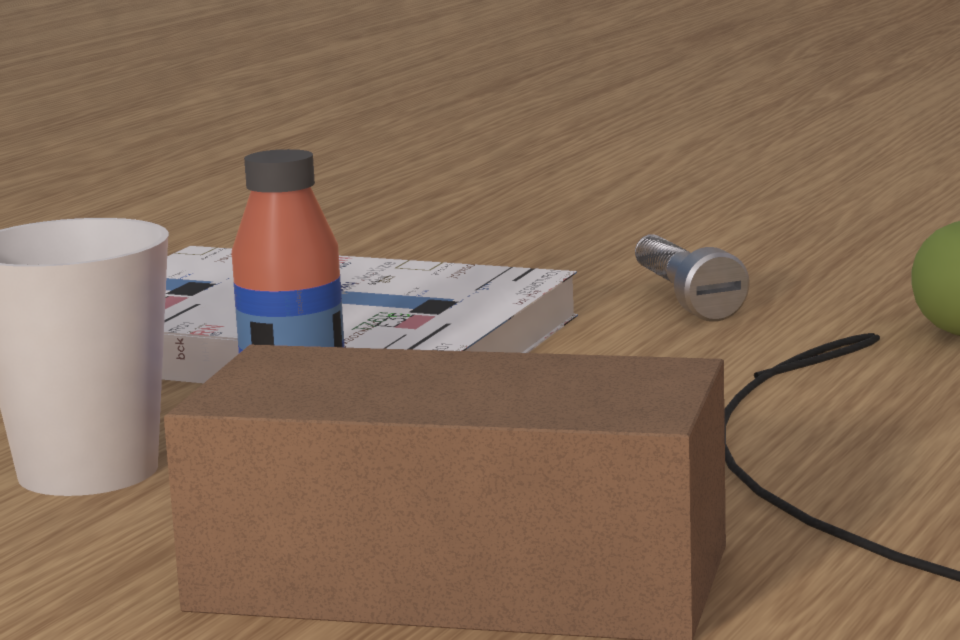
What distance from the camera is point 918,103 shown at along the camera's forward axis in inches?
68.32

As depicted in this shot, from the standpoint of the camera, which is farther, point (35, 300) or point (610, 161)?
point (610, 161)

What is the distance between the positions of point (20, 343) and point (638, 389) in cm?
27.8

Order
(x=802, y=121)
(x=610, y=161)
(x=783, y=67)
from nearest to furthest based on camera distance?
(x=610, y=161) < (x=802, y=121) < (x=783, y=67)

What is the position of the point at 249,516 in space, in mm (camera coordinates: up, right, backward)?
(-72, -84, -778)

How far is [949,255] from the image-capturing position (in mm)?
1071

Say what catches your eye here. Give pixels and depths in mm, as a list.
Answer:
- cup [82,352]: 899 mm

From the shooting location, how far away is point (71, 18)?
2.481 m

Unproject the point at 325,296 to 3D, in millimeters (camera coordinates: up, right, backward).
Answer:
(10, -68, -935)

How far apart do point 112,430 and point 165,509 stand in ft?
0.143

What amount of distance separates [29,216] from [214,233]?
0.508 ft

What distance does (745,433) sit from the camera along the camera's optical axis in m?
0.966

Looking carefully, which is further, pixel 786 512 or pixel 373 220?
pixel 373 220

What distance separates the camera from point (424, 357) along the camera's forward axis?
2.728 feet

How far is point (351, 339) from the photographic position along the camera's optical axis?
104.9 cm

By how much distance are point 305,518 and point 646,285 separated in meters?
0.484

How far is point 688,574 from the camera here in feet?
2.439

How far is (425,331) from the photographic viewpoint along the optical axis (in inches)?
41.63
